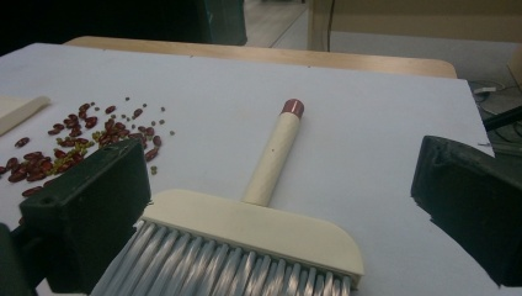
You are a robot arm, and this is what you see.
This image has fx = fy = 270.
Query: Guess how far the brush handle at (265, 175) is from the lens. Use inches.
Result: 8.7 inches
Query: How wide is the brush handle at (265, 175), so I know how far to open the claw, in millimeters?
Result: 20 millimeters
